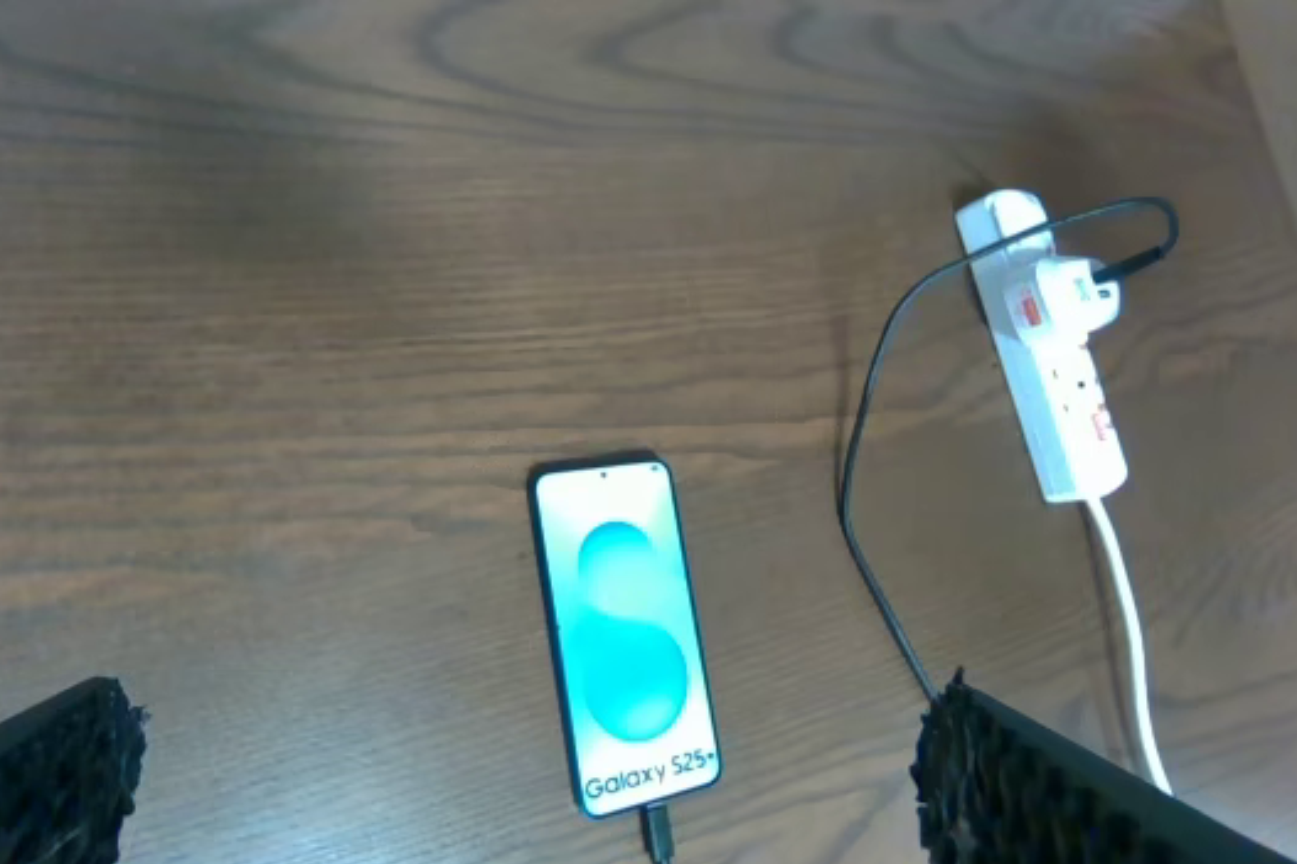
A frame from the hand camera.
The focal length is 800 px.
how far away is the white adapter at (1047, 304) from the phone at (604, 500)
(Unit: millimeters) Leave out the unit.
309
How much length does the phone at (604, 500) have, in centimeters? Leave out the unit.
15.9
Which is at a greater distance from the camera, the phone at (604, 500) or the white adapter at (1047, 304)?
white adapter
